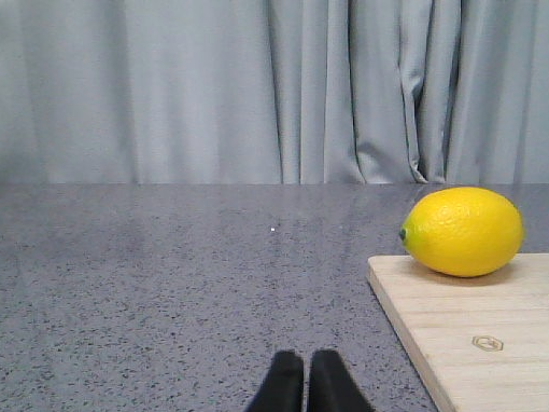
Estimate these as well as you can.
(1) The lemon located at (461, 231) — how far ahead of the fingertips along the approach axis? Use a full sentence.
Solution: Along the gripper's pointing direction, the lemon located at (461, 231) lies ahead of the fingertips by 234 millimetres.
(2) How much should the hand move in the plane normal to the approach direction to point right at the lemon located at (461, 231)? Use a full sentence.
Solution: The in-plane displacement from the gripper axis to the lemon located at (461, 231) amounts to 106 millimetres to the right and 49 millimetres down.
